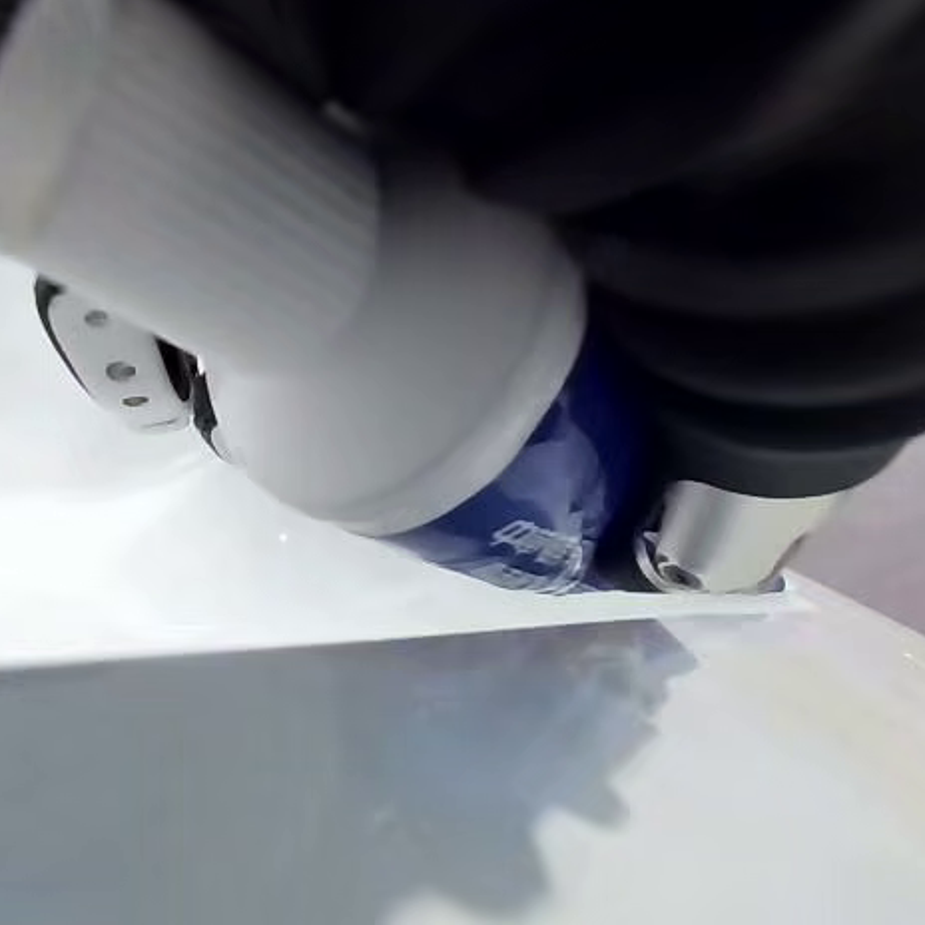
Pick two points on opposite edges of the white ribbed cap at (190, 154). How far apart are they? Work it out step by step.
Physical size ≈ 2.6 cm
Endpoints: (109, 308), (242, 58)
Apparent size = √((242 − 109)² + (308 − 58)²) = 283 px
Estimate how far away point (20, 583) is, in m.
0.197
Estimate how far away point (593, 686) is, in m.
0.216
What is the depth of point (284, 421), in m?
0.078
